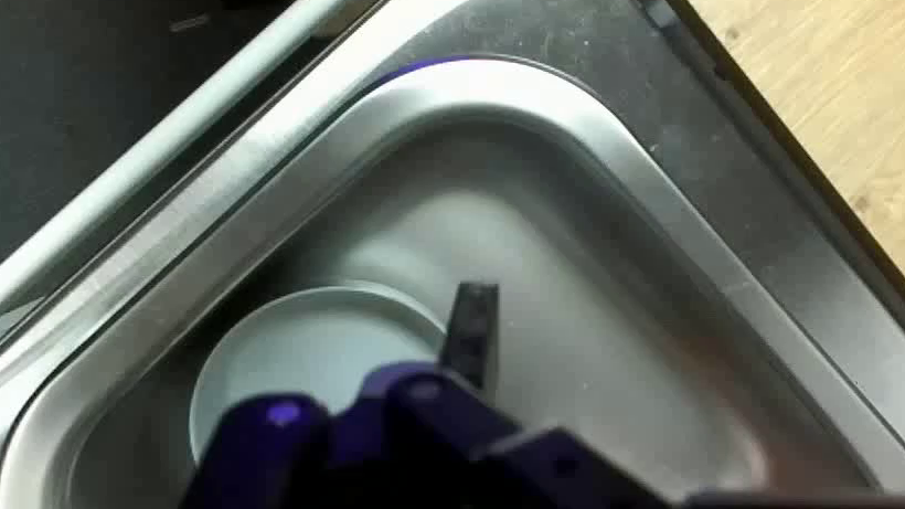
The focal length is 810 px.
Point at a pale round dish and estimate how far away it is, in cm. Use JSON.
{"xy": [308, 351], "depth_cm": 55.9}
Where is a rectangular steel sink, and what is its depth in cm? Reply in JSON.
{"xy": [584, 340], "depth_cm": 60.1}
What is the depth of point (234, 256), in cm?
43.2
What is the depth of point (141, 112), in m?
1.19
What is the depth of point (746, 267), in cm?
48.1
